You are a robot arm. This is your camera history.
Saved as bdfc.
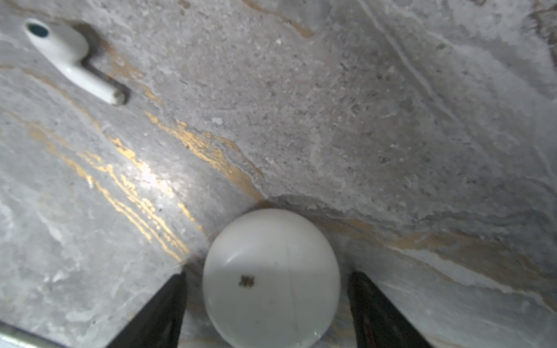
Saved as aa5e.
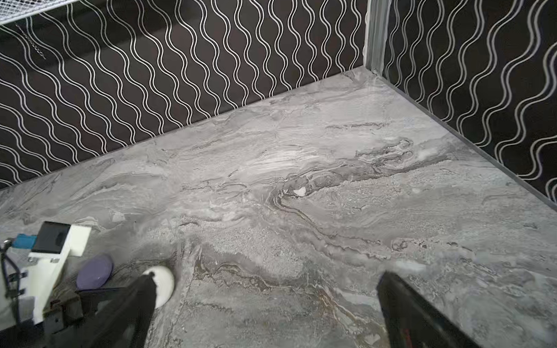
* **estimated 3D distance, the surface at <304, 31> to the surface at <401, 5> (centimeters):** 22.2
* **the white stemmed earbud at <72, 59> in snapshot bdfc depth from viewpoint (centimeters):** 7.5
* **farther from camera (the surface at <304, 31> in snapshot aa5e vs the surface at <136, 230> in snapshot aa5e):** surface at <304, 31> in snapshot aa5e
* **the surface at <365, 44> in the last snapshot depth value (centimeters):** 63.0
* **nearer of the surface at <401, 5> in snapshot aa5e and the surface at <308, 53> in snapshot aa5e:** surface at <401, 5> in snapshot aa5e
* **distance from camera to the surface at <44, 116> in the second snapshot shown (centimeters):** 52.5
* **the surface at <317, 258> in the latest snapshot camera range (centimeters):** 33.2
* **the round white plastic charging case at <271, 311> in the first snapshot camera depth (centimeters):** 8.0
